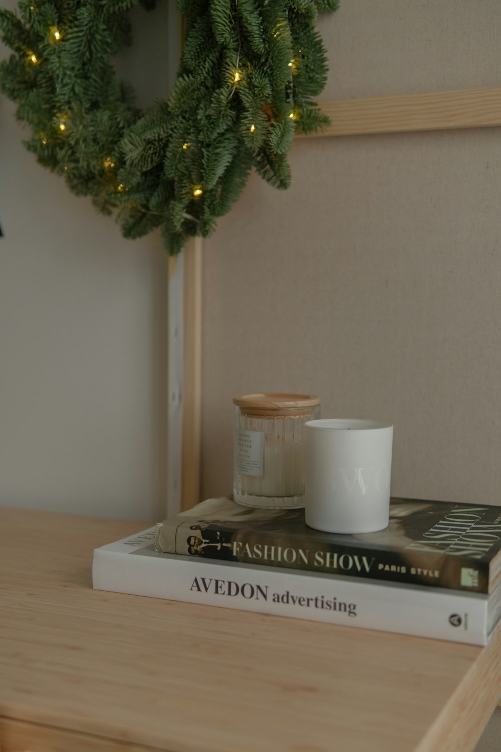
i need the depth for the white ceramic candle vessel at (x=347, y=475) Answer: 91.1cm
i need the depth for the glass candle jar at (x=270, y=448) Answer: 100.0cm
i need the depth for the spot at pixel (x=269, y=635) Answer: 85.5cm
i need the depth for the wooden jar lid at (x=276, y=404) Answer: 99.5cm
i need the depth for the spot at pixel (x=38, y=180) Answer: 124.0cm
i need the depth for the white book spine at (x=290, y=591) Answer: 88.0cm
